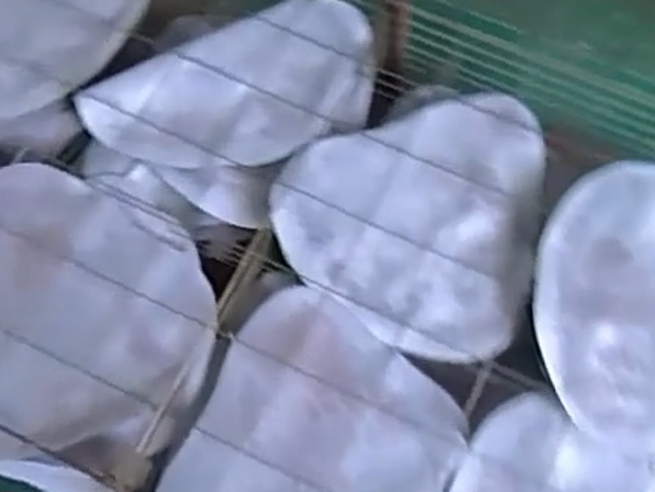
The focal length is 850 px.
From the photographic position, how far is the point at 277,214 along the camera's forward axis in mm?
999

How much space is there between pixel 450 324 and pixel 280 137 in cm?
32.4

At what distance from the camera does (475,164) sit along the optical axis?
3.423 ft

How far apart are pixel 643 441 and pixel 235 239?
0.540 meters

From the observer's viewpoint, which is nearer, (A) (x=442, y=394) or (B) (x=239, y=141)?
(A) (x=442, y=394)

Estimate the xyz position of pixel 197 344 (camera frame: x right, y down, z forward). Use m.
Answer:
(-0.145, 0.110, 0.959)

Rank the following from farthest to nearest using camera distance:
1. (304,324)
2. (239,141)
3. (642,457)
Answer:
(239,141)
(304,324)
(642,457)

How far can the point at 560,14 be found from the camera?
1.031m

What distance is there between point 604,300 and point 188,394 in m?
0.481

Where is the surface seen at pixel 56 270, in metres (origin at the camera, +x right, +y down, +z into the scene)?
(-0.303, 0.027, 0.969)

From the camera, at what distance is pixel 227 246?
108.6 centimetres

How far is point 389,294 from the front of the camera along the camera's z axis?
99.8cm

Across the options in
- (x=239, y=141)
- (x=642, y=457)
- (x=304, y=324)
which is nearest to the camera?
(x=642, y=457)

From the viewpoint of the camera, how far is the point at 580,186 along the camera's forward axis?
1.005 m

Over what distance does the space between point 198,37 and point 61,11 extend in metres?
0.190

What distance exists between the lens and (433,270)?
0.990 meters

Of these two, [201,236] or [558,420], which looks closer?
[558,420]

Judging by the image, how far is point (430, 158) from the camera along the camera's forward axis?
1.057 m

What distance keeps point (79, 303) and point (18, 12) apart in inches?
17.50

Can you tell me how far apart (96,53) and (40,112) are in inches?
4.24

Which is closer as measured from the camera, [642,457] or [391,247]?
[642,457]

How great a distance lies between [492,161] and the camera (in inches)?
41.15

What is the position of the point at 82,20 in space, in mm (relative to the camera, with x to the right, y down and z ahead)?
(-321, -296, 1135)
